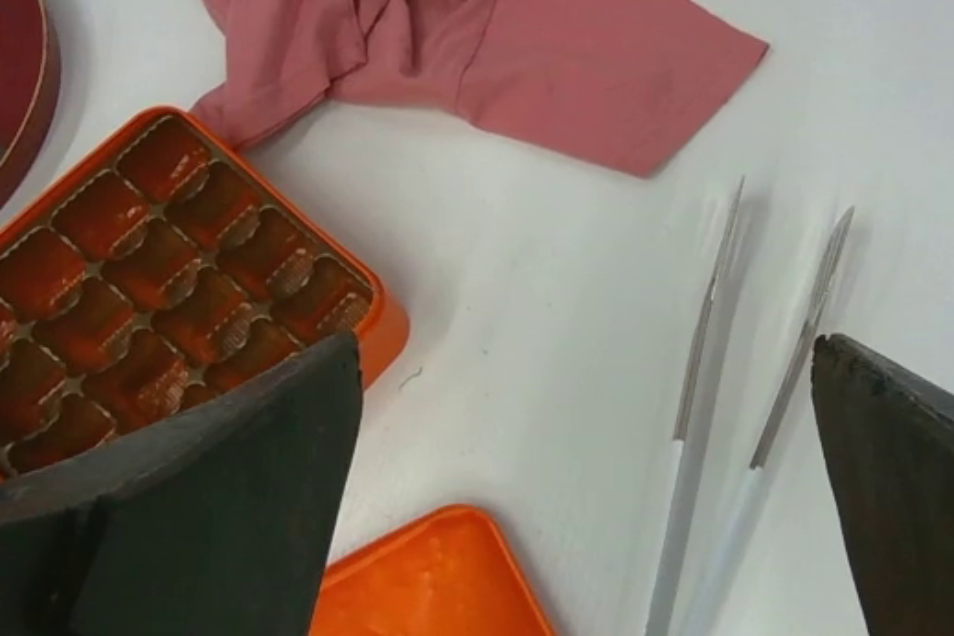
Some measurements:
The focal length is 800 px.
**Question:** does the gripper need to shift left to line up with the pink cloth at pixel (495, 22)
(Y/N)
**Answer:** Y

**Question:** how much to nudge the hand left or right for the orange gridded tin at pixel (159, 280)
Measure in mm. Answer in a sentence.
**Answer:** To line the gripper up with the orange gridded tin at pixel (159, 280), it needs to move 229 millimeters left.

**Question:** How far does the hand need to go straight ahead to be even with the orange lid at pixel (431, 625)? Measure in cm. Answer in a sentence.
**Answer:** For the fingertips to be even with the orange lid at pixel (431, 625), the arm must advance 2.2 centimeters.

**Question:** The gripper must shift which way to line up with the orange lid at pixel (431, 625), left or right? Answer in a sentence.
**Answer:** To center on the orange lid at pixel (431, 625), the arm must translate left.

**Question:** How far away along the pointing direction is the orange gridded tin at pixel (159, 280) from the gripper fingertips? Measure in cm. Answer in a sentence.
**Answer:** In the pointing direction, the distance still to close between the jaws and the orange gridded tin at pixel (159, 280) is 17.6 centimeters.

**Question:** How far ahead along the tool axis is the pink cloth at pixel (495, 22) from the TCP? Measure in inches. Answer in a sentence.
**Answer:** Measured along the approach axis, the fingertips are short of the pink cloth at pixel (495, 22) by 13.8 inches.

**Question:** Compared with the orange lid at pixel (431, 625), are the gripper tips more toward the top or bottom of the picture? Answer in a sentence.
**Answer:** The gripper tips are nearer the top of the picture than the orange lid at pixel (431, 625).

